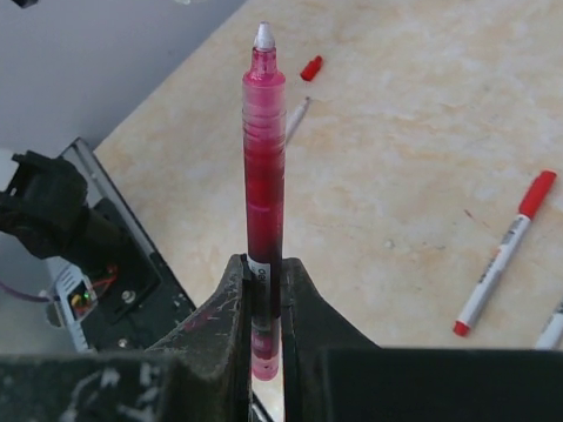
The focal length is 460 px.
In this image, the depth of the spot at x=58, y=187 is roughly 0.457 metres.
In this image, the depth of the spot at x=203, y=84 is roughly 0.676 metres.
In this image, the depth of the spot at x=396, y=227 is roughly 0.391 metres.
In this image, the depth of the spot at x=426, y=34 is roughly 0.499 metres.
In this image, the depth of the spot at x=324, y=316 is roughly 0.096 metres.
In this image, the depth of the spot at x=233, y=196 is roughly 0.513 metres.
